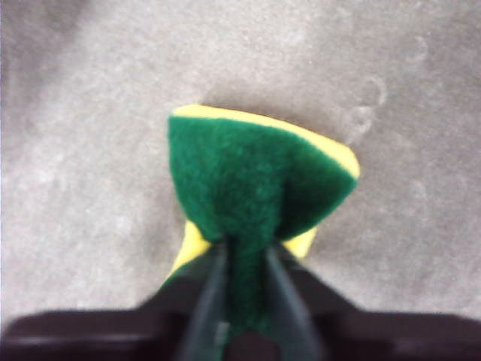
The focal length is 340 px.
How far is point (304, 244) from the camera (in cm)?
13.6
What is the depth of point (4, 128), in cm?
14.6
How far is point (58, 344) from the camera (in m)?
0.05
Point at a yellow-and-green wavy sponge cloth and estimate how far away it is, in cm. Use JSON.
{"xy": [258, 178], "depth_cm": 11.3}
